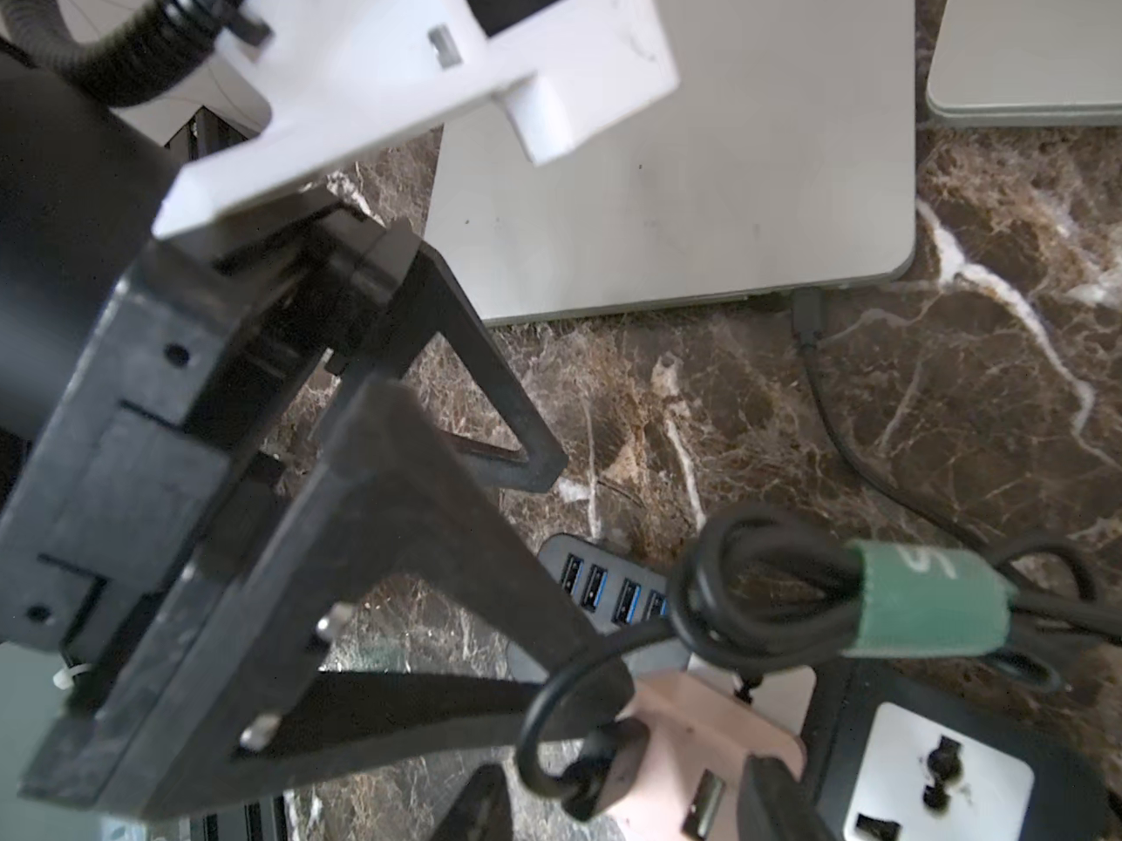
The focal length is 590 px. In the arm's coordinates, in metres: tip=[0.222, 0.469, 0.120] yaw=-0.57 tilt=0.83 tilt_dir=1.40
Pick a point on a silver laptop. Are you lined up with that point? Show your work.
Silver laptop: at (1092, 30)
Where the gripper would land if it went straight down: (680, 764)
Offset right in the picture ≈ 0.115 m
Offset up in the picture ≈ 0.187 m
Picture right, in the arm's axes = (cos(yaw), sin(yaw)) = (cos(-0.57), sin(-0.57)) = (0.842, -0.540)
Picture up, in the arm's axes = (-sin(yaw), cos(yaw)) = (0.540, 0.842)
Move = offset right · picture right + offset up · picture up = 0.115 · (0.842, -0.540) + 0.187 · (0.540, 0.842) = (0.198, 0.095) m
New position = tip + move = (0.222, 0.469) + (0.198, 0.095) = (0.420, 0.564) m
Distance to move = √(0.198² + 0.095²) = 0.220 m
Lined up (within 0.02 m)? 0.220 ≥ 0.02, so no
